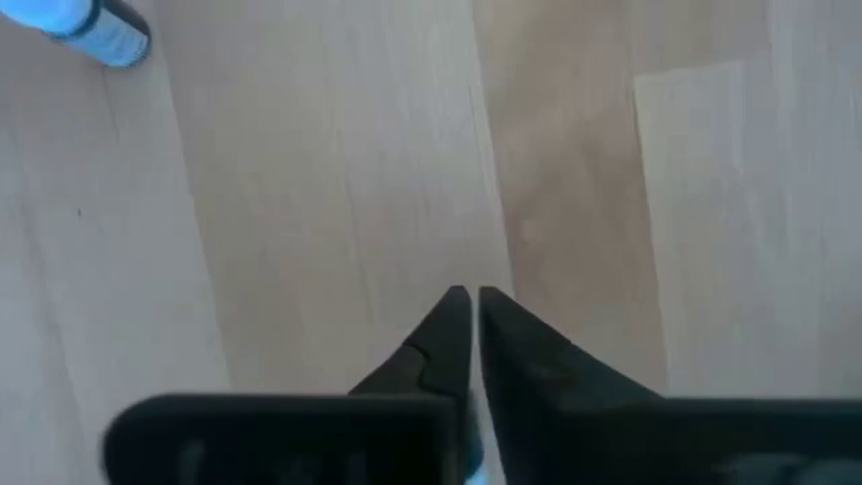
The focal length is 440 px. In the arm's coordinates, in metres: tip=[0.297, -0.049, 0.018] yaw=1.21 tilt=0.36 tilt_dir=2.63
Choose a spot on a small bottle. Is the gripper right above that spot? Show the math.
Small bottle: at (97, 26)
Going straight down, the gripper lands at: (458, 299)
Offset right in the image ≈ -0.093 m
Offset up in the image ≈ 0.071 m
Image right, in the arm's axes = (cos(yaw), sin(yaw)) = (cos(1.21), sin(1.21)) = (0.353, 0.936)
Image up, in the arm's axes = (-sin(yaw), cos(yaw)) = (-0.936, 0.353)
Move = offset right · image right + offset up · image up = -0.093 · (0.353, 0.936) + 0.071 · (-0.936, 0.353) = (-0.099, -0.062) m
Target = tip + move = (0.297, -0.049) + (-0.099, -0.062) = (0.198, -0.111) m
Distance to move = √((-0.099)² + (-0.062)²) = 0.117 m
Lined up (within 0.02 m)? 0.117 ≥ 0.02, so no
